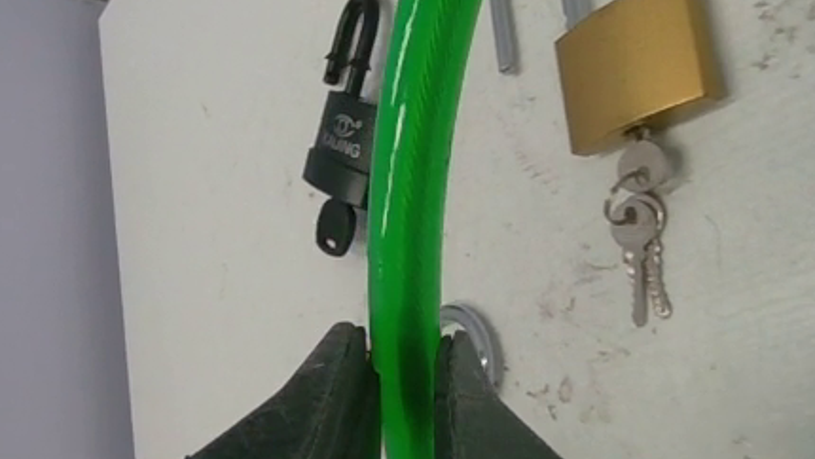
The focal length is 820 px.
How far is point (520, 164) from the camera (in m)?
0.335
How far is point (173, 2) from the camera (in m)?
0.633
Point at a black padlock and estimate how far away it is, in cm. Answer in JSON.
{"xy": [342, 150], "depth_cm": 39.1}
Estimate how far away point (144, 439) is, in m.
0.643
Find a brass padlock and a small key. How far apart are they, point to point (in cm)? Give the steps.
Brass padlock: pixel (637, 65), depth ≈ 27.3 cm
Small key: pixel (637, 213), depth ≈ 28.5 cm
Gap across the image ≈ 4.9 cm
Depth gap = 28.5 - 27.3 = 1.2 cm
Total distance = √(gap across the image² + depth gap²) = √(4.9² + 1.2²) = 5.0 cm
